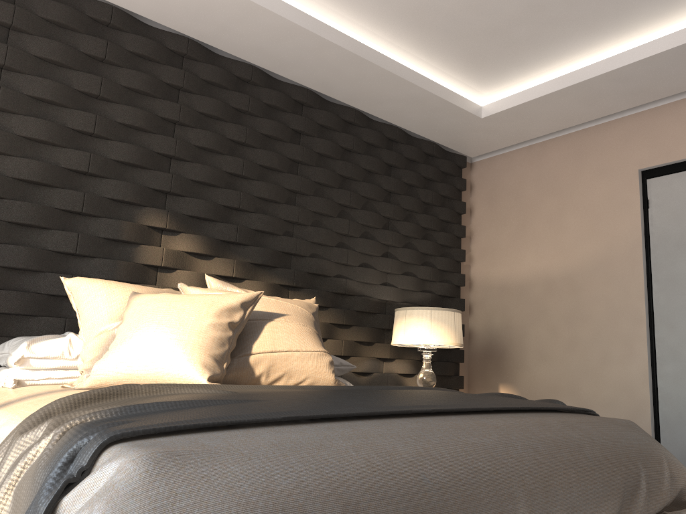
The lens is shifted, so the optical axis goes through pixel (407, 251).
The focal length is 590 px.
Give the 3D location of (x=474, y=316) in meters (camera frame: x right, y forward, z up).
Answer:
(0.54, 4.78, -0.53)

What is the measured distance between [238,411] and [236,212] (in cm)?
231

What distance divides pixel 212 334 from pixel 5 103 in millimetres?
1586

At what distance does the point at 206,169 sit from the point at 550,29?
6.94 ft

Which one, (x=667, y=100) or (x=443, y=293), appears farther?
(x=443, y=293)

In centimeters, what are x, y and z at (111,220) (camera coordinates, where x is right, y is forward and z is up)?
(-145, 288, 15)

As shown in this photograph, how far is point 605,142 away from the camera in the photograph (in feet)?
13.7

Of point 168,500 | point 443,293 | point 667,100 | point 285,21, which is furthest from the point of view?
point 443,293

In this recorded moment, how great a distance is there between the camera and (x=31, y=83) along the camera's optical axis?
2.71 m

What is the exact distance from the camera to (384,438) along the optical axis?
1262 mm

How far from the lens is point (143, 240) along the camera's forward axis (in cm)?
299

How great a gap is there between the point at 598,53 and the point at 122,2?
8.89 feet

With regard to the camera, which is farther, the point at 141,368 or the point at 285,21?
the point at 285,21

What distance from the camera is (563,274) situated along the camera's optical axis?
4238mm

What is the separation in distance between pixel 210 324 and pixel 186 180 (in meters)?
1.41

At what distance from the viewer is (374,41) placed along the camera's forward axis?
360 centimetres

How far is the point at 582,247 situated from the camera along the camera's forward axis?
416 centimetres

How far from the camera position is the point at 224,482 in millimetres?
956

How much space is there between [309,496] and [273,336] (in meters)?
1.32

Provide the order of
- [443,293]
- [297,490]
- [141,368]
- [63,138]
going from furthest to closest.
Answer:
1. [443,293]
2. [63,138]
3. [141,368]
4. [297,490]

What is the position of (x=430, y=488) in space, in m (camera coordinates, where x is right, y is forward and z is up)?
(0.04, 1.18, -0.48)

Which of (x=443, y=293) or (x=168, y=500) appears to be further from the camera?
(x=443, y=293)

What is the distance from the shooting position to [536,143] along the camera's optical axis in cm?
461
